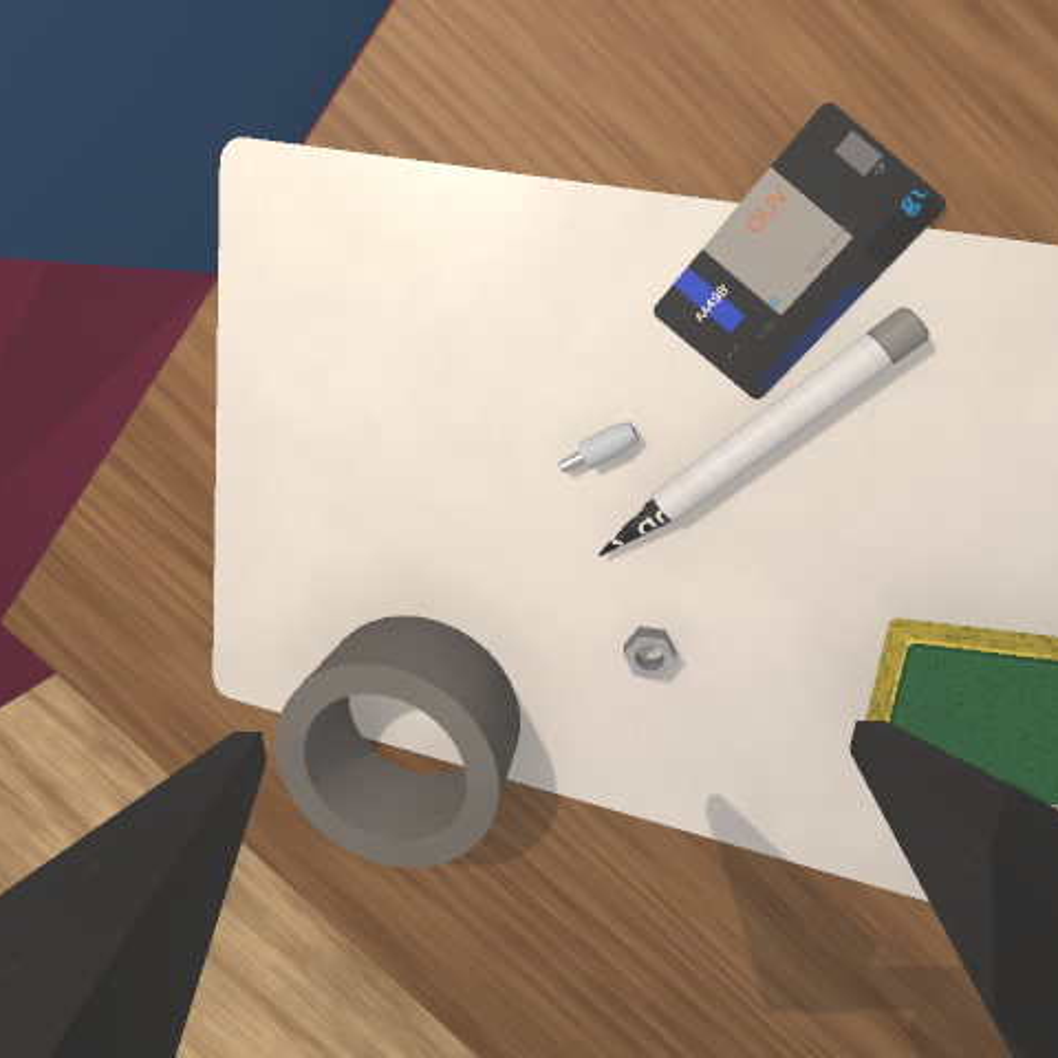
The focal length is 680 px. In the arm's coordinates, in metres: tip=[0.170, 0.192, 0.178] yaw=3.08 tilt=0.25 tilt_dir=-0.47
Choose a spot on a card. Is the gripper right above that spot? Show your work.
Card: at (799, 252)
Spot straight below the gripper: (618, 475)
Error right in the image ≈ 0.060 m
Error up in the image ≈ 0.084 m
Image right, in the arm's axes = (cos(yaw), sin(yaw)) = (cos(3.08), sin(3.08)) = (-0.998, 0.062)
Image up, in the arm's axes = (-sin(yaw), cos(yaw)) = (-0.062, -0.998)
Move = error right × image right + error up × image up = 0.060 × (-0.998, 0.062) + 0.084 × (-0.062, -0.998) = (-0.065, -0.080) m
Goal = tip + move = (0.170, 0.192) + (-0.065, -0.080) = (0.105, 0.112) m
Distance to move = √((-0.065)² + (-0.080)²) = 0.103 m
Lined up (within 0.02 m)? 0.103 ≥ 0.02, so no
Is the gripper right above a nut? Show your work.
Nut: at (649, 666)
Spot straight below the gripper: (618, 475)
Error right in the image ≈ 0.017 m
Error up in the image ≈ -0.084 m
Image right, in the arm's axes = (cos(yaw), sin(yaw)) = (cos(3.08), sin(3.08)) = (-0.998, 0.062)
Image up, in the arm's axes = (-sin(yaw), cos(yaw)) = (-0.062, -0.998)
Move = error right × image right + error up × image up = 0.017 × (-0.998, 0.062) + (-0.084) × (-0.062, -0.998) = (-0.012, 0.085) m
Goal = tip + move = (0.170, 0.192) + (-0.012, 0.085) = (0.158, 0.277) m
Distance to move = √((-0.012)² + 0.085²) = 0.086 m
Lined up (within 0.02 m)? 0.086 ≥ 0.02, so no
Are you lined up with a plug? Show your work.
Plug: at (600, 446)
Spot straight below the gripper: (618, 475)
Error right in the image ≈ -0.007 m
Error up in the image ≈ 0.015 m
Image right, in the arm's axes = (cos(yaw), sin(yaw)) = (cos(3.08), sin(3.08)) = (-0.998, 0.062)
Image up, in the arm's axes = (-sin(yaw), cos(yaw)) = (-0.062, -0.998)
Move = error right × image right + error up × image up = -0.007 × (-0.998, 0.062) + 0.015 × (-0.062, -0.998) = (0.006, -0.015) m
Goal = tip + move = (0.170, 0.192) + (0.006, -0.015) = (0.176, 0.177) m
Distance to move = √(0.006² + (-0.015)²) = 0.016 m
Lined up (within 0.02 m)? 0.016 < 0.02, so yes
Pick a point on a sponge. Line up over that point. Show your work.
Sponge: at (1037, 708)
Spot straight below the gripper: (618, 475)
Error right in the image ≈ 0.152 m
Error up in the image ≈ -0.074 m
Image right, in the arm's axes = (cos(yaw), sin(yaw)) = (cos(3.08), sin(3.08)) = (-0.998, 0.062)
Image up, in the arm's axes = (-sin(yaw), cos(yaw)) = (-0.062, -0.998)
Move = error right × image right + error up × image up = 0.152 × (-0.998, 0.062) + (-0.074) × (-0.062, -0.998) = (-0.147, 0.083) m
Goal = tip + move = (0.170, 0.192) + (-0.147, 0.083) = (0.023, 0.275) m
Distance to move = √((-0.147)² + 0.083²) = 0.169 m
Lined up to begin with (within 0.02 m)? 0.169 ≥ 0.02, so no
